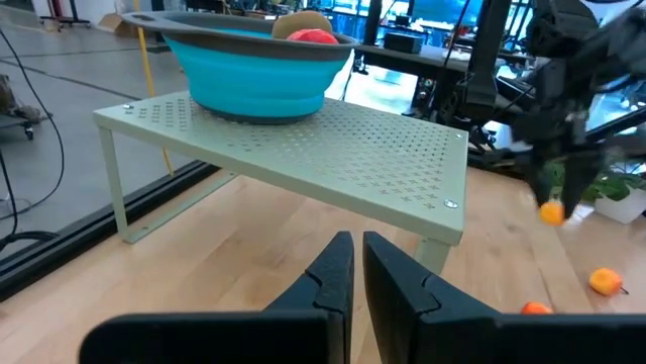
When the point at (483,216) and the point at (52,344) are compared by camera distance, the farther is the point at (483,216).
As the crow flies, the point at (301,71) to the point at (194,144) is 107 mm.
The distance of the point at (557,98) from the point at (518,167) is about 97 mm.
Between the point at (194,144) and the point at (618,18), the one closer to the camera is the point at (194,144).
